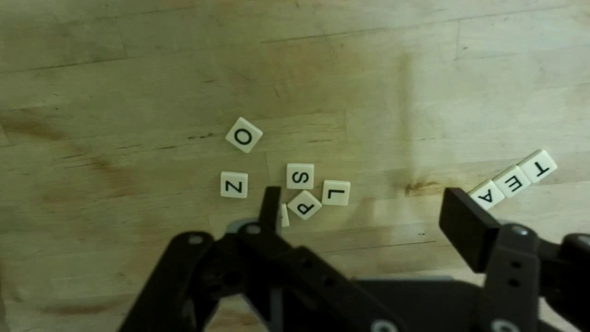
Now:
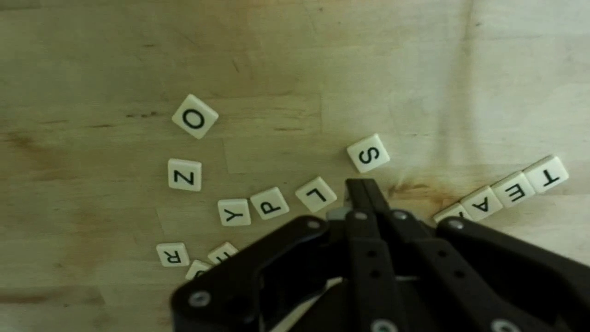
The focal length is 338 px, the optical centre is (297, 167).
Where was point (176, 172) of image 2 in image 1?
[227, 182]
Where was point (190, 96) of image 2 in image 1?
[240, 118]
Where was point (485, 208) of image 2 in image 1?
[489, 199]
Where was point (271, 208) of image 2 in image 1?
[306, 209]
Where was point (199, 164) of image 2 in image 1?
[246, 174]
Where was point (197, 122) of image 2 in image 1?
[246, 139]
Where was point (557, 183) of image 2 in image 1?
[548, 173]
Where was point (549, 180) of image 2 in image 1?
[541, 171]
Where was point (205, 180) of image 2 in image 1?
[251, 188]
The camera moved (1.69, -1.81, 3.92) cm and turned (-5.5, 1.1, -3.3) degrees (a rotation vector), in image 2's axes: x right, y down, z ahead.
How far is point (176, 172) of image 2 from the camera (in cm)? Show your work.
In image 1: (227, 182)
Lens distortion: small
Corrected for the turn = (227, 182) rotated by (5.5, -1.1, 3.3) degrees = (220, 145)
Parallax in x = 220 - 176 = 44 px
Pixels from centre = 220 - 297 = -77 px
Depth = (focal length * move right - pixels from centre * move ahead) / parallax = (338 * 1.69 - (-77) * 3.92) / 44 = (571.22 - (-301.84)) / 44 = 873.06 / 44 = 19.8 cm
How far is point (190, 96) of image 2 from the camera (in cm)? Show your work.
In image 1: (240, 118)
Lens distortion: small
Corrected for the turn = (240, 118) rotated by (5.5, -1.1, 3.3) degrees = (236, 81)
Parallax in x = 236 - 190 = 46 px
Pixels from centre = 236 - 297 = -61 px
Depth = (focal length * move right - pixels from centre * move ahead) / parallax = (338 * 1.69 - (-61) * 3.92) / 46 = (571.22 - (-239.12)) / 46 = 810.34 / 46 = 17.6 cm
